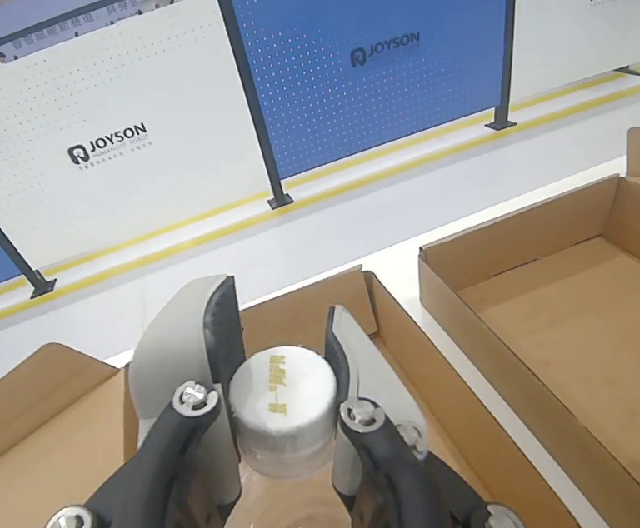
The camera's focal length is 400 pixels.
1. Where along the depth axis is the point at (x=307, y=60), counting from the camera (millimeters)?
2110 mm.
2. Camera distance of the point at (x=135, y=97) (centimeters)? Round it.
193 cm.
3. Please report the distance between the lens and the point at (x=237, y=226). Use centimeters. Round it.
223 cm.
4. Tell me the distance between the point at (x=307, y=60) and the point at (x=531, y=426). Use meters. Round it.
2.17 m.
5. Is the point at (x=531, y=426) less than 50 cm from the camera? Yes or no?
Yes.
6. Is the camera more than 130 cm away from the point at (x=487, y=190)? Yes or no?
Yes.
